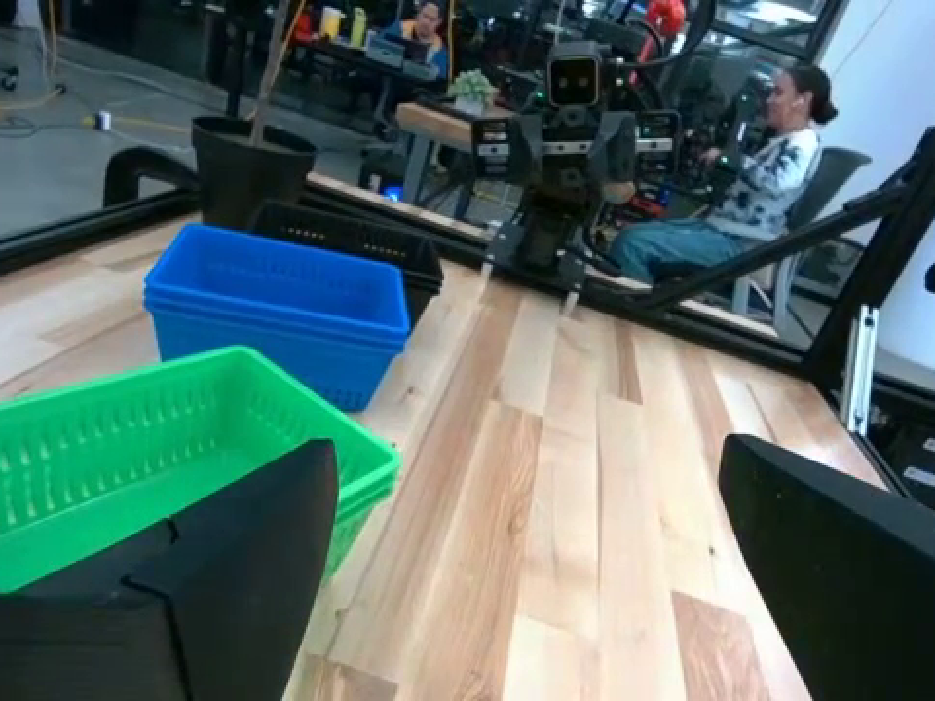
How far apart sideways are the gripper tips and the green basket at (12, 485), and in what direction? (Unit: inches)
7.8 to the left
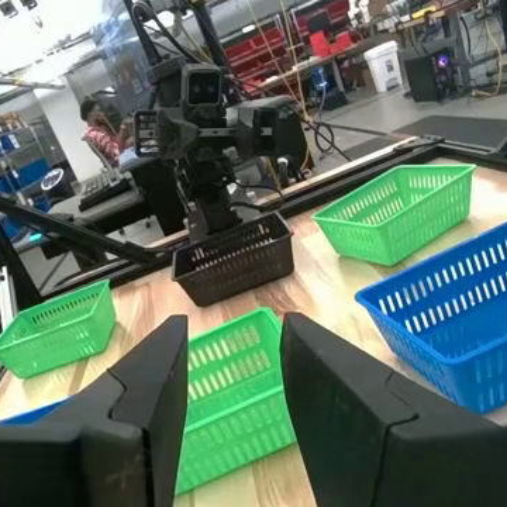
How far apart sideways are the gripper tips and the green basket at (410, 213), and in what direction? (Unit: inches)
8.6 to the right
